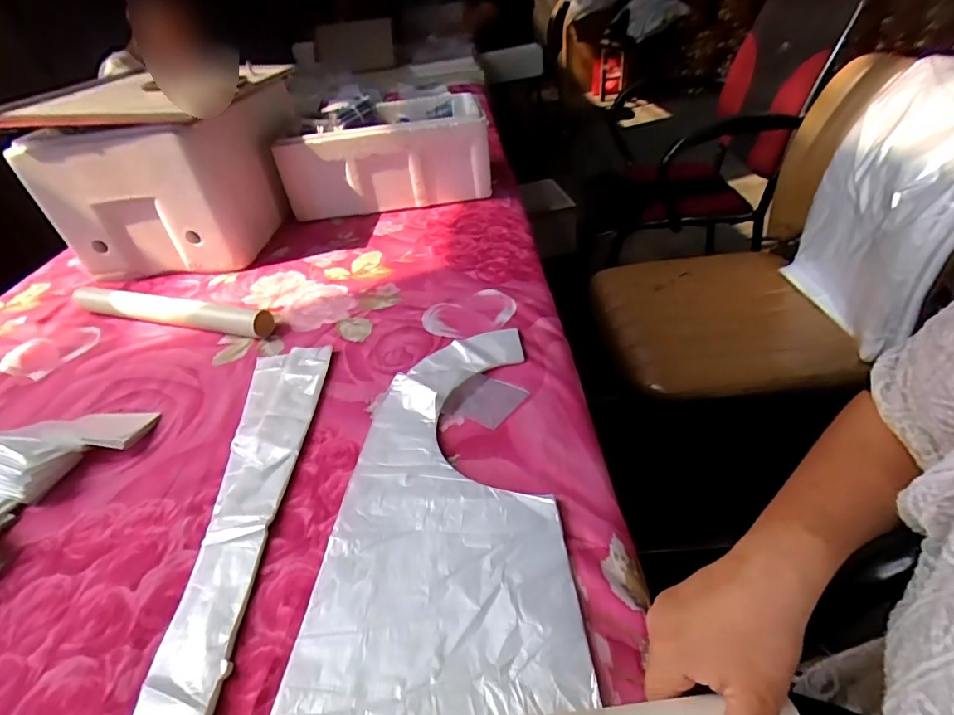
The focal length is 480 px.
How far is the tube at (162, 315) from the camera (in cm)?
71.1
